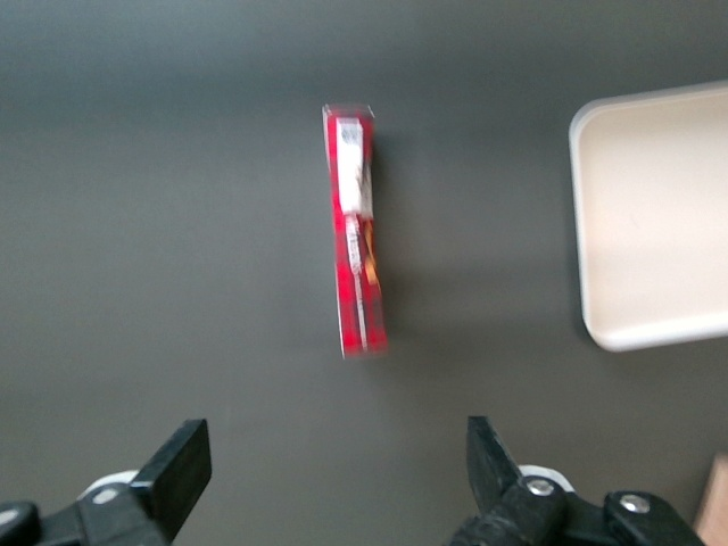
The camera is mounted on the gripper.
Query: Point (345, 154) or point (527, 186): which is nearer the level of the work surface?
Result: Point (527, 186).
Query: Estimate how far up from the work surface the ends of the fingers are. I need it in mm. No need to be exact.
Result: 330 millimetres.
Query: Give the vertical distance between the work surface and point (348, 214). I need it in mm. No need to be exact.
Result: 110 millimetres.
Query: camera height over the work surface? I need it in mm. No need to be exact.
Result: 486 millimetres.
